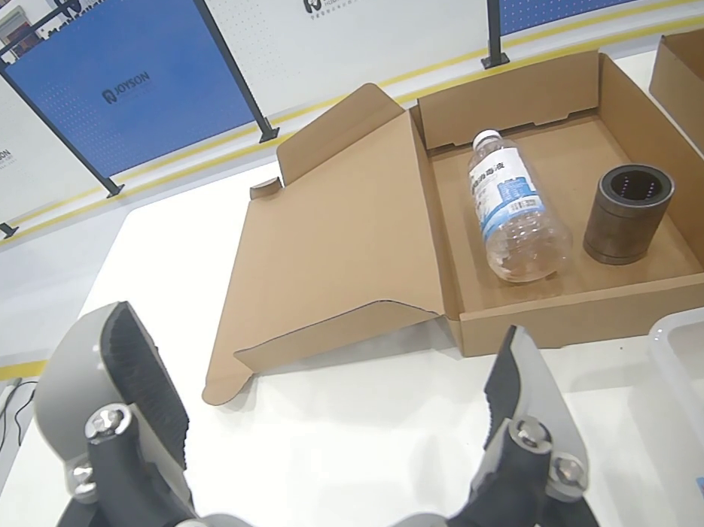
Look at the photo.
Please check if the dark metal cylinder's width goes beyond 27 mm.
Yes.
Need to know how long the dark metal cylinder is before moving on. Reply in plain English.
My estimate is 83 mm.
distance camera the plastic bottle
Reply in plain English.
Close to 301 mm.
